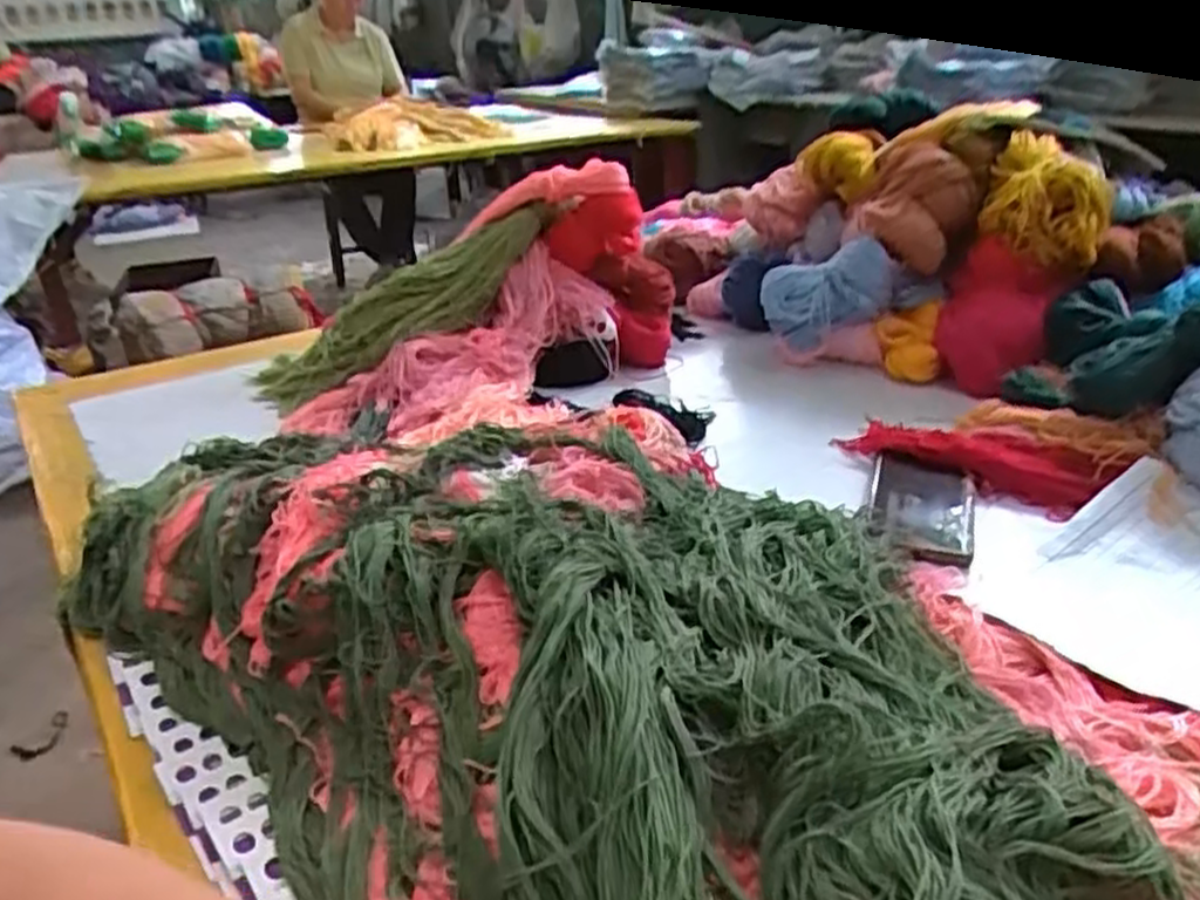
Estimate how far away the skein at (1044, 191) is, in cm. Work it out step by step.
Opposite edges: (990, 166), (1108, 229)
True size: about 13.0 cm
Apparent size = sqrt((1108 - 990)^2 + (229 - 166)^2) = 134 px
Focal length: about 910 px
Depth = focal length * true size / apparent size = 910 * 13.0 / 134 = 88.3 cm
